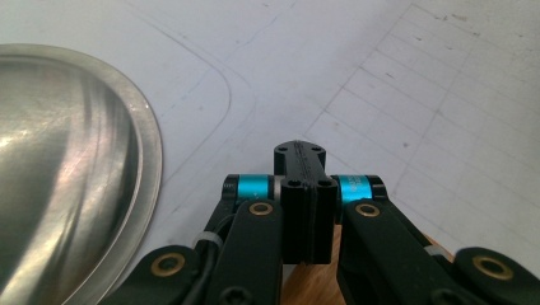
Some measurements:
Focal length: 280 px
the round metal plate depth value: 11 cm
